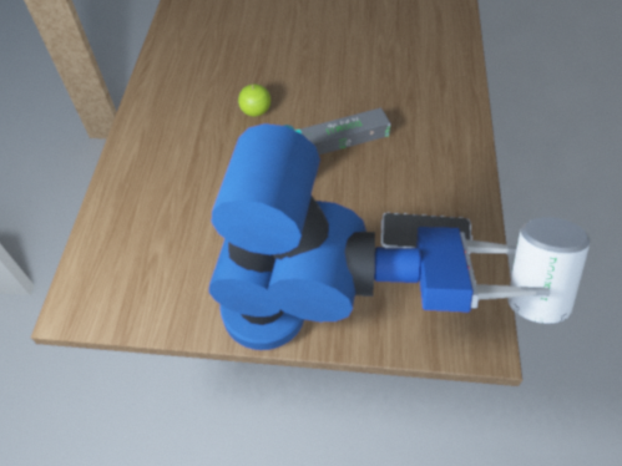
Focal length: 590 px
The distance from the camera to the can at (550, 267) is 688 mm.
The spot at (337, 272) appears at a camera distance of 698 mm.
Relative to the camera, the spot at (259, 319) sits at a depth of 923 mm.
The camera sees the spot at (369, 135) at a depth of 1185 mm.
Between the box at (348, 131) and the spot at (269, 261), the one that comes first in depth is the spot at (269, 261).
